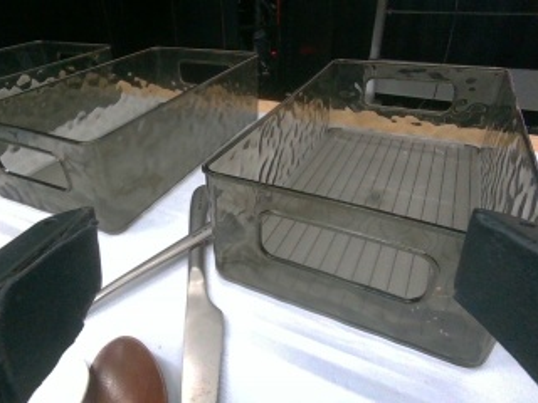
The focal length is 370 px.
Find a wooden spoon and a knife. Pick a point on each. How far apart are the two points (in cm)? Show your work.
Wooden spoon: pixel (125, 373), depth: about 16.3 cm
Knife: pixel (204, 314), depth: about 20.3 cm
Offset in the image plane: about 3.5 cm
Depth offset = 20.3 - 16.3 = 4.0 cm
Straight-line distance = sqrt(offset in the image plane^2 + depth offset^2) = sqrt(3.5^2 + 4.0^2) = 5.3 cm
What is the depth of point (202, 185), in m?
0.32
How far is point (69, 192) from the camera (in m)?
0.27
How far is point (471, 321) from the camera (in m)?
0.16
